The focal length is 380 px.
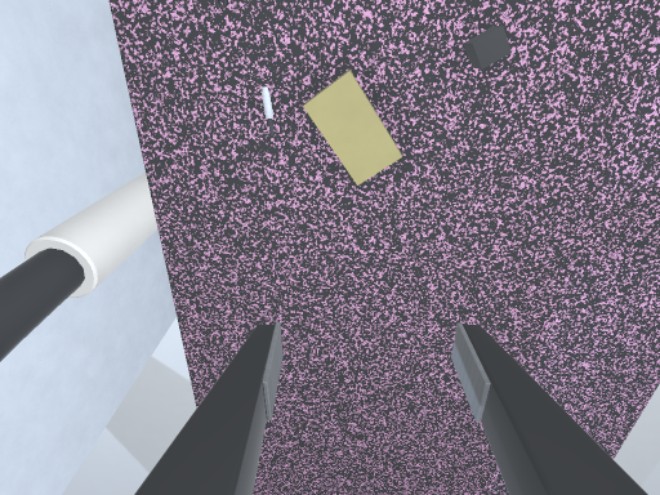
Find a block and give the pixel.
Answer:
(352, 128)

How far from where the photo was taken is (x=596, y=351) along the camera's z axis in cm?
51.7

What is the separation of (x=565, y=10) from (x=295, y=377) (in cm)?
53.6

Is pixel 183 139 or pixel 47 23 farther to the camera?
pixel 47 23

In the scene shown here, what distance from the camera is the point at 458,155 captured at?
401 mm

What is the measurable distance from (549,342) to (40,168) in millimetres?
909

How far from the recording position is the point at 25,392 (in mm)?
693

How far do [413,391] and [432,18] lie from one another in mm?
484

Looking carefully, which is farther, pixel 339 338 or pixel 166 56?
pixel 339 338

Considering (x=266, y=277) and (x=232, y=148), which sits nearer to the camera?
(x=232, y=148)

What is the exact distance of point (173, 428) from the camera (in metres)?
1.635

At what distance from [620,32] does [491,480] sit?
68.6 centimetres

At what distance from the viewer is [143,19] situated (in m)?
0.356

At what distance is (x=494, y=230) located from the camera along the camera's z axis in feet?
1.442

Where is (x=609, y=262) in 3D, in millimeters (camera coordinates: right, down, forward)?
(335, 18, 452)

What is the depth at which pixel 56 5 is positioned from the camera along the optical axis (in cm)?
72.9

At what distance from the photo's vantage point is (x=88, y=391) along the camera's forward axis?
2.853 feet

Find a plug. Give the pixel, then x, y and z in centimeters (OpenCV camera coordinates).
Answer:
[268,108], at (-6.2, -14.0, 38.1)

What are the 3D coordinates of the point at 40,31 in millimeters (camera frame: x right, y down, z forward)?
(-534, -398, 695)
